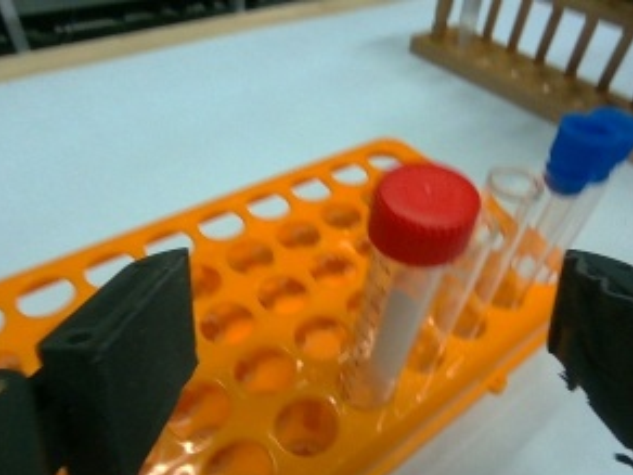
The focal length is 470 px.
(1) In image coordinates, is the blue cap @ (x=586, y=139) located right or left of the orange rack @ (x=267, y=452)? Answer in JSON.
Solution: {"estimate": "right"}
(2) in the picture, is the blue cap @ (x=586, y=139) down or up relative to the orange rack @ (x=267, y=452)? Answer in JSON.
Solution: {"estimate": "up"}
